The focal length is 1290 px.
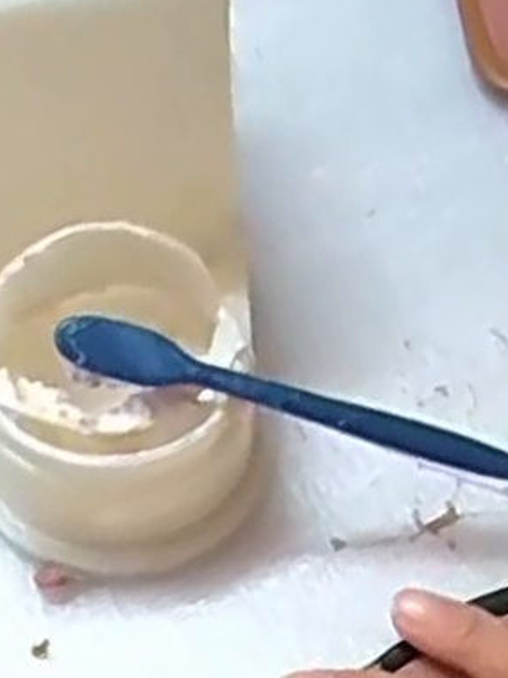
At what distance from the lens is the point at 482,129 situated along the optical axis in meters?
0.454

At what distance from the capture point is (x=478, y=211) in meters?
0.431

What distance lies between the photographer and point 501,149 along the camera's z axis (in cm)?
44.6

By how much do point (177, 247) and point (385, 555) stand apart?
9.8cm

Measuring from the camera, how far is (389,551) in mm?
343

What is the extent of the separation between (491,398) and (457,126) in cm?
11.8

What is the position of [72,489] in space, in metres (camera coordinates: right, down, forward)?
(-0.045, 0.037, 0.319)

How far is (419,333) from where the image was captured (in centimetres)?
39.7

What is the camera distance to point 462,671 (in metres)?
0.305

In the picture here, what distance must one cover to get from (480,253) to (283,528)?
0.409 feet

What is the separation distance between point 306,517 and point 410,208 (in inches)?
4.95

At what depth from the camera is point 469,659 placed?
0.304m

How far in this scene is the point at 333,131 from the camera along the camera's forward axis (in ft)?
1.481

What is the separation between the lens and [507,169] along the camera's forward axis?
440 mm

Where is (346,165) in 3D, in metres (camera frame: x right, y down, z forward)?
(0.031, -0.057, 0.441)

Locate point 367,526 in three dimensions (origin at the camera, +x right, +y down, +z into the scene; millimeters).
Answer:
(31, 51, 348)
